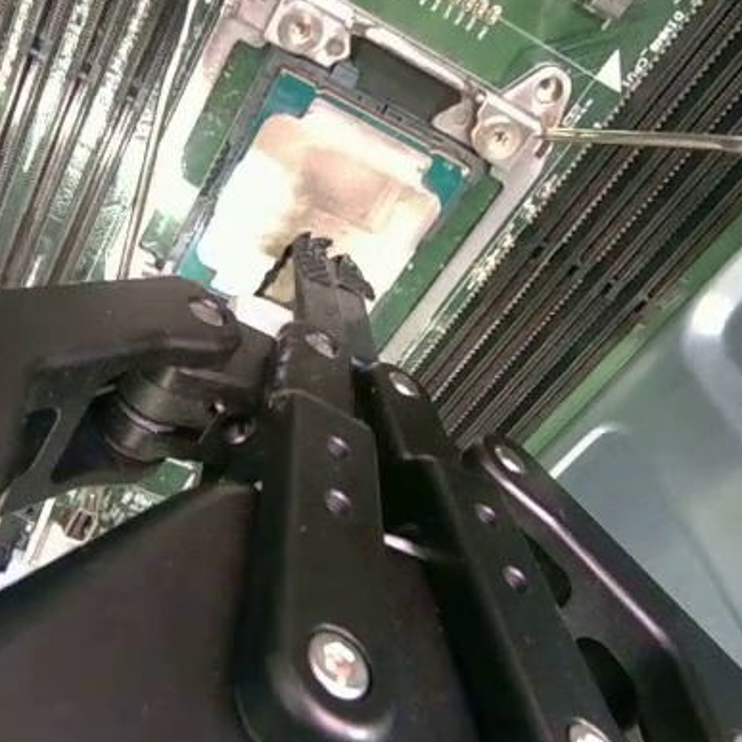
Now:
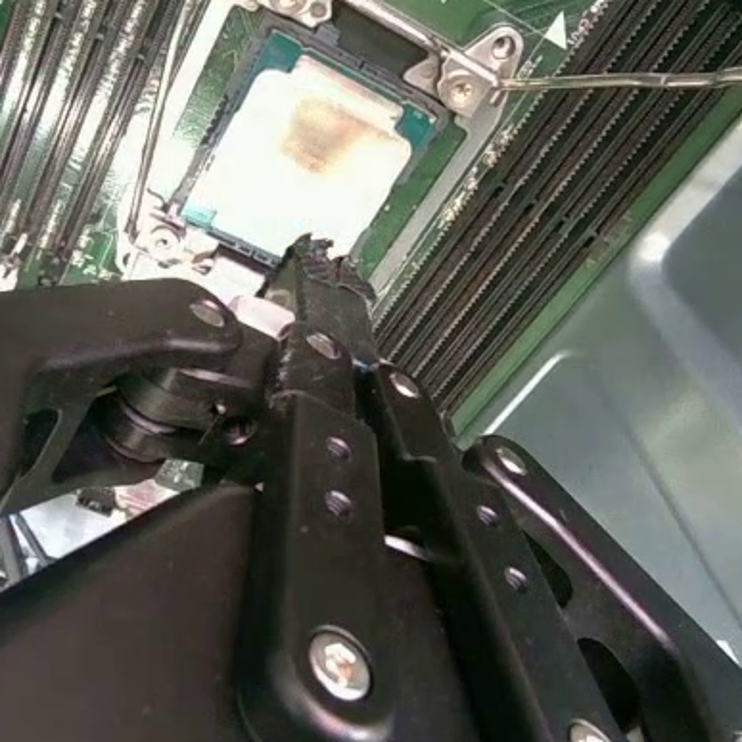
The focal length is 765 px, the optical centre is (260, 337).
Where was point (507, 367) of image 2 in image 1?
[541, 438]
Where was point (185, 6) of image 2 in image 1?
[180, 42]
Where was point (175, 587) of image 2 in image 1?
on the gripper
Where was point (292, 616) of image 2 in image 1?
on the gripper
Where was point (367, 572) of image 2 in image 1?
on the gripper
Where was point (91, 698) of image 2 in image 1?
on the gripper
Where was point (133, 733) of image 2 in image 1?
on the gripper
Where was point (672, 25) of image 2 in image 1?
out of view
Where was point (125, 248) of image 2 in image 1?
hidden
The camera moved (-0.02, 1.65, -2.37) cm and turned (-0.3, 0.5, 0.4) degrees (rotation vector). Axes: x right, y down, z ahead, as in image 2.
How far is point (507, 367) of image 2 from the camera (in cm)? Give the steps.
Same point in image 1: (541, 438)
Lens distortion: small
Corrected for the turn = (541, 438) rotated by (0.3, -0.5, -0.4) degrees = (534, 432)
Parallax in y = 432 - 367 = 65 px
Pixels from centre = 432 - 337 = 95 px
Depth = (focal length * move down - pixels from centre * move ahead) / parallax = (765 * 1.65 - 95 * (-2.37)) / 65 = (1262.25 - (-225.15)) / 65 = 1487.4 / 65 = 22.9 cm
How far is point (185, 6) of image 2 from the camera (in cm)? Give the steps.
Same point in image 1: (180, 42)
Lens distortion: small
Corrected for the turn = (180, 42) rotated by (0.3, -0.5, -0.4) degrees = (171, 38)
Parallax in y = 38 - 6 = 32 px
Pixels from centre = 38 - 337 = -299 px
Depth = (focal length * move down - pixels from centre * move ahead) / parallax = (765 * 1.65 - (-299) * (-2.37)) / 32 = (1262.25 - 708.63) / 32 = 553.62 / 32 = 17.3 cm
